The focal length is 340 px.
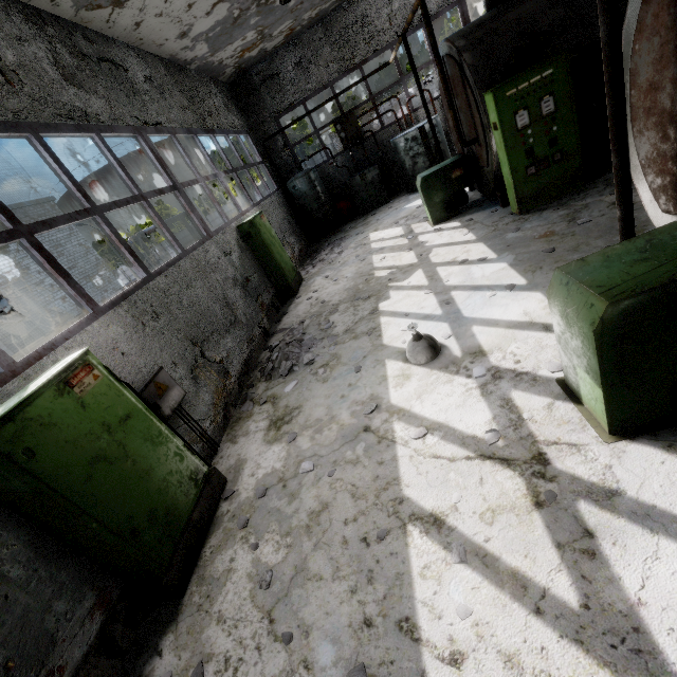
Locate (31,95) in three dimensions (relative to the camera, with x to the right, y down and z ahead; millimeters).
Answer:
(-4326, -3418, 4766)

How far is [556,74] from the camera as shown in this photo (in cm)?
608

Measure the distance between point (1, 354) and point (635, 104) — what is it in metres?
6.58

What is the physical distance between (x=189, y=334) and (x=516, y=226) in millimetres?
6733

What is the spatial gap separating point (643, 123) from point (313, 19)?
13.7 m

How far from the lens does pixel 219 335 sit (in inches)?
264

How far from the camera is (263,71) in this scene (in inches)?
532

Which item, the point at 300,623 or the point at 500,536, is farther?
the point at 300,623

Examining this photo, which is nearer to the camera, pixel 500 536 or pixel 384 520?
pixel 500 536

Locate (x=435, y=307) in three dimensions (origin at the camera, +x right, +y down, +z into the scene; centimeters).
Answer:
(169, -54, 591)

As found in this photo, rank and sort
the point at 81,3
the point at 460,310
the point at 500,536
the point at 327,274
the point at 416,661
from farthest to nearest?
the point at 327,274 → the point at 81,3 → the point at 460,310 → the point at 500,536 → the point at 416,661

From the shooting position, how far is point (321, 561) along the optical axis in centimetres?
318

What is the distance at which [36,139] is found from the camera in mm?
4629

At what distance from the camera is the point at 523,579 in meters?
2.38

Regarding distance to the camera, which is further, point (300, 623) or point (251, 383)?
point (251, 383)

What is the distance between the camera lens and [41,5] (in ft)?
18.2

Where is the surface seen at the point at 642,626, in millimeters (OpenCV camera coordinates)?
(1758, 1667, 1957)

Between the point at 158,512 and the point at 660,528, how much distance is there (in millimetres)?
4387

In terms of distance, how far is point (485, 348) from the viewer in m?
4.47

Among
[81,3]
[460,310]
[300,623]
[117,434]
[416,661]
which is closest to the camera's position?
[416,661]

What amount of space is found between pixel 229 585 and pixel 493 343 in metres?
4.12

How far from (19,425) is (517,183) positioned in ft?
28.2

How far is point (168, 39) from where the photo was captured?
332 inches
